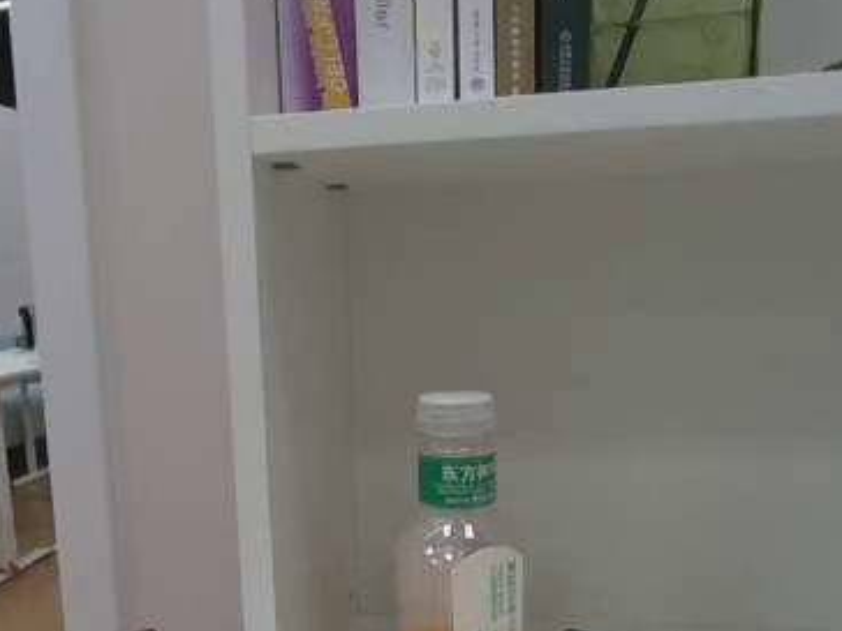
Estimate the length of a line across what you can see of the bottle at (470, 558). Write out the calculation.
True size ≈ 6.5 cm
Endpoints: (396, 558), (521, 558)
Size in the image = 521 - 396 = 125 px
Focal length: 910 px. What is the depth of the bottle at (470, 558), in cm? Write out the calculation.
Depth = focal length · true size / size in the image = 910 · 6.5 / 125 = 47.3 cm
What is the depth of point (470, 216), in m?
0.652
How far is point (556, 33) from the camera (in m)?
0.450
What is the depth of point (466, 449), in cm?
46.4
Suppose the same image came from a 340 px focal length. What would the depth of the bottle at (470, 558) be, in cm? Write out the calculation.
Depth = focal length · true size / size in the image = 340 · 6.5 / 125 = 17.7 cm
